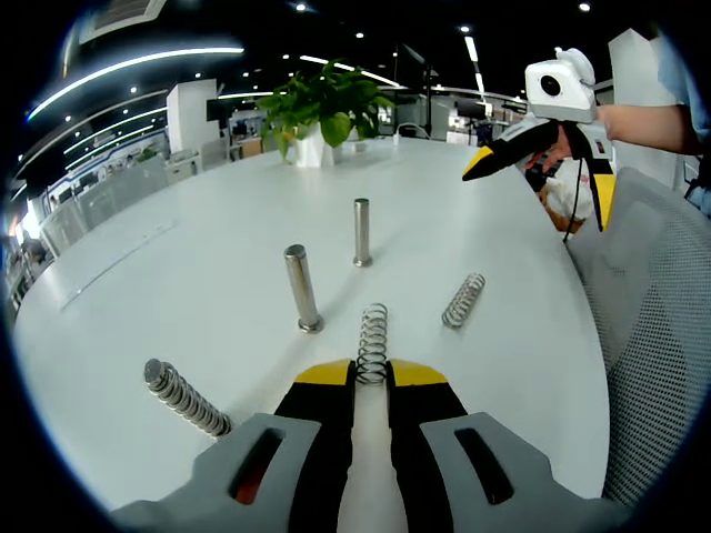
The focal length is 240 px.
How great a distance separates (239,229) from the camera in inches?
11.13

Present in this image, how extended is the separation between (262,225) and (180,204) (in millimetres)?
341

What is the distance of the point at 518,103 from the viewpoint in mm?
3748

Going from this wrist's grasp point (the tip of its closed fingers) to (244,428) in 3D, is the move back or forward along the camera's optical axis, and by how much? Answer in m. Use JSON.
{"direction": "back", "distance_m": 0.064}

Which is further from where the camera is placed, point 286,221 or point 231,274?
point 286,221

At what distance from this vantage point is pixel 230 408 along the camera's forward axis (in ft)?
0.311

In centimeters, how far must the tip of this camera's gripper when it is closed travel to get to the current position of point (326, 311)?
6.1

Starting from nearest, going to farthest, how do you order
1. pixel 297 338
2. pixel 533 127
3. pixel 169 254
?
pixel 297 338 → pixel 533 127 → pixel 169 254

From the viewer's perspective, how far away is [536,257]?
21.8 centimetres

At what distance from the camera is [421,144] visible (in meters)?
1.162

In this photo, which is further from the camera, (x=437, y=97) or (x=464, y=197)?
(x=437, y=97)

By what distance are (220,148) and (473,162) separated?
3.123 m

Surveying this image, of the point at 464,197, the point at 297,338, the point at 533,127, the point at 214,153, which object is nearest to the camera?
the point at 297,338

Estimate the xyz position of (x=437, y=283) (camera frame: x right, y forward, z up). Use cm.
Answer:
(5.9, 18.6, -1.9)

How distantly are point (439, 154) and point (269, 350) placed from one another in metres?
0.941

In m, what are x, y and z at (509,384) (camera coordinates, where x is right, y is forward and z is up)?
(0.084, 0.104, -0.073)

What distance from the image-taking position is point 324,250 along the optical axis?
23.2cm

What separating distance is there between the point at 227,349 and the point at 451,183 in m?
0.480

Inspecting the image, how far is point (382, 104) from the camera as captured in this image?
53.3 centimetres

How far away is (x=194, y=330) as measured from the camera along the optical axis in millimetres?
139

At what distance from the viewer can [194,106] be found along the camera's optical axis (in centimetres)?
294.7

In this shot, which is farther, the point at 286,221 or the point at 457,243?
the point at 286,221

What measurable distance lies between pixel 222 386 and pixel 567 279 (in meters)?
0.313

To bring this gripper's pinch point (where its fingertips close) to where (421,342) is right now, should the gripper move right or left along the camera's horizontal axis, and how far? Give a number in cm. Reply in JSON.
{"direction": "right", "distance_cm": 3.2}

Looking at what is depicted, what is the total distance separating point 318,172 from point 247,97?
561.5cm

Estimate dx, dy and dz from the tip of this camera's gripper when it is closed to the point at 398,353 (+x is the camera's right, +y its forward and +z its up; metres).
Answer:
(0.016, 0.016, 0.003)

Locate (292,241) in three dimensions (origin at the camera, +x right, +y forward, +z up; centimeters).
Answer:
(-7.9, 25.0, 2.0)
